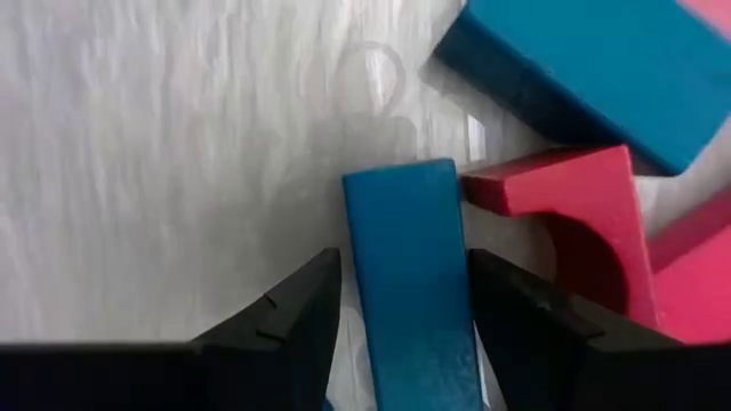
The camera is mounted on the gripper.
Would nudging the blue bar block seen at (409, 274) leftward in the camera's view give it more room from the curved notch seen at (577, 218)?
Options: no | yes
yes
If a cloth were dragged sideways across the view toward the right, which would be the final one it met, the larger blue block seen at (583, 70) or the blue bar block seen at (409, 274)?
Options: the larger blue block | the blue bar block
the larger blue block
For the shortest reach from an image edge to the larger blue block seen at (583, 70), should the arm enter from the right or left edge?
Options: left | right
right
